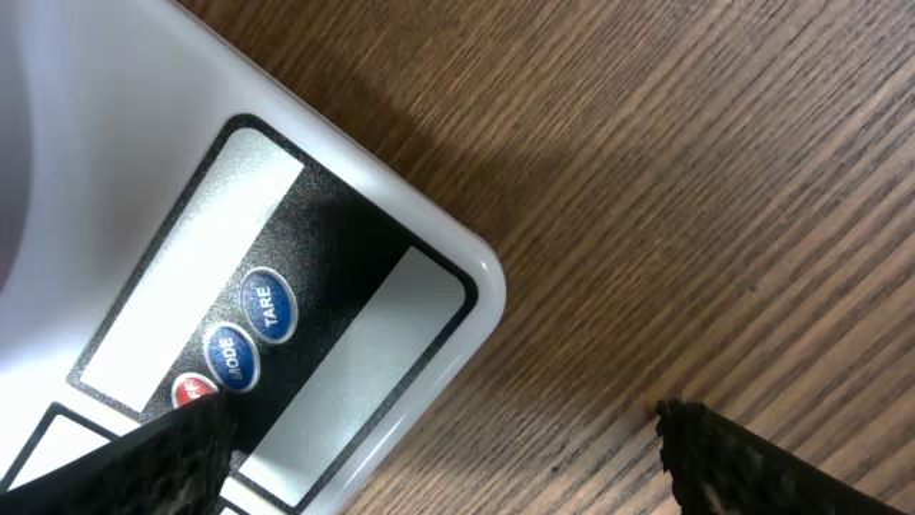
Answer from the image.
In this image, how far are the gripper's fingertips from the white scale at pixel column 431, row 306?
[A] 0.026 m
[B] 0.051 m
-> [A]
